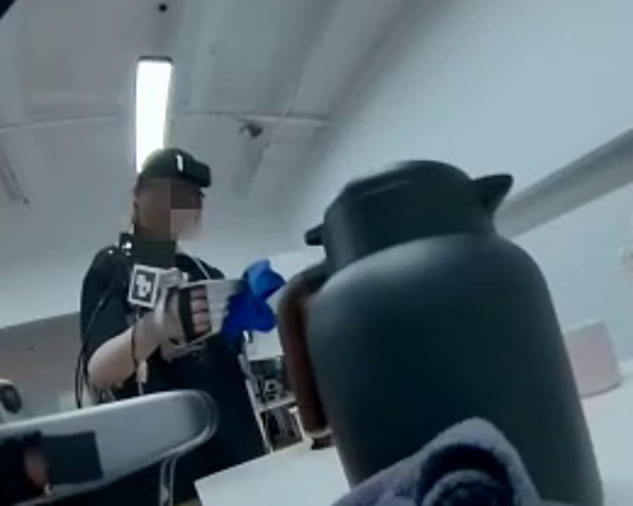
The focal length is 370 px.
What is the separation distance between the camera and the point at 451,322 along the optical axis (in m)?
0.128

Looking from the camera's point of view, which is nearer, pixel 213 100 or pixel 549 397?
pixel 549 397

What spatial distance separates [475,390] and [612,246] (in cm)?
171.0

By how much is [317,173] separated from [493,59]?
2262 millimetres

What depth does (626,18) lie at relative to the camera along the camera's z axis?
3.533 feet

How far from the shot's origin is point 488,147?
1.849m

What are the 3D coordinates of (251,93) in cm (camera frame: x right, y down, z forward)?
(-62.1, -139.6, 340.5)

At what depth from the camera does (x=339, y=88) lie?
3.242 metres

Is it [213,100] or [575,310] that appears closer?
[575,310]

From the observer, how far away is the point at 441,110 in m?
2.177

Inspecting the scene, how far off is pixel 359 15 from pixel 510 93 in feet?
4.586

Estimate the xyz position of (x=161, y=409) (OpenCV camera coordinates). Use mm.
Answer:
(-71, 65, 161)

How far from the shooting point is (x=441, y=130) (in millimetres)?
2182

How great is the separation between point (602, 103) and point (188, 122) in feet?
10.780

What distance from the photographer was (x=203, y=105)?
343.0 cm

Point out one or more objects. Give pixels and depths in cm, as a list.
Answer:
- kettle (444,339): 12.8 cm

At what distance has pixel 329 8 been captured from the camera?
101.14 inches

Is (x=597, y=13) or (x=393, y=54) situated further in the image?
(x=393, y=54)
